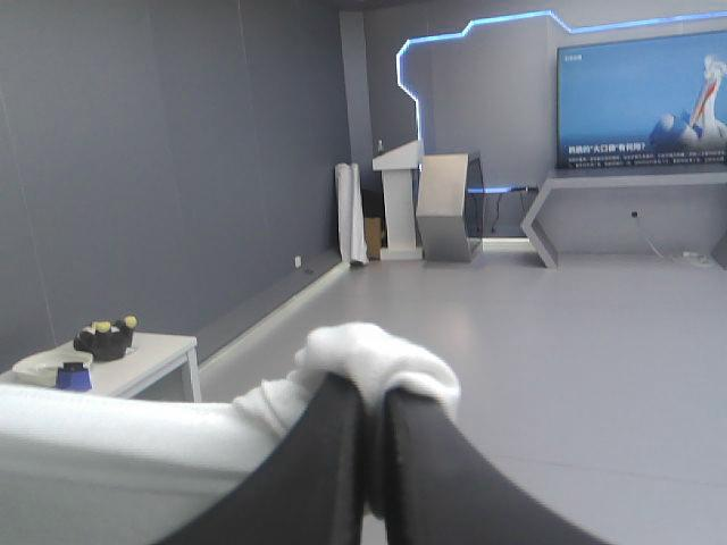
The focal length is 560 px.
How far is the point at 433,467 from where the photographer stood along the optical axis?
0.251 feet

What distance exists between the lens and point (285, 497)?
6.9cm

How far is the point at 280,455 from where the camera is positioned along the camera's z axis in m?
0.08

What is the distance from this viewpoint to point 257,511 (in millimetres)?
66

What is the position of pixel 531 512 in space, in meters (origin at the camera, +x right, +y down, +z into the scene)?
(0.020, 0.031, 0.066)

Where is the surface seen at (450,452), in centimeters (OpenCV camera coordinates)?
(1.3, 3.0, 8.1)

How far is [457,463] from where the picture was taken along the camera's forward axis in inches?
3.05

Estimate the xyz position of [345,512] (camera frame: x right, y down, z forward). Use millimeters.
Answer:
(-2, 32, 69)

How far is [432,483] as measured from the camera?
72mm

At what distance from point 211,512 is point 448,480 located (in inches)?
1.16

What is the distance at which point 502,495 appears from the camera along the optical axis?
0.07 metres

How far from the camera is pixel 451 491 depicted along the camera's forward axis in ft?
0.23

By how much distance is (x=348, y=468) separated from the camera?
0.258 feet
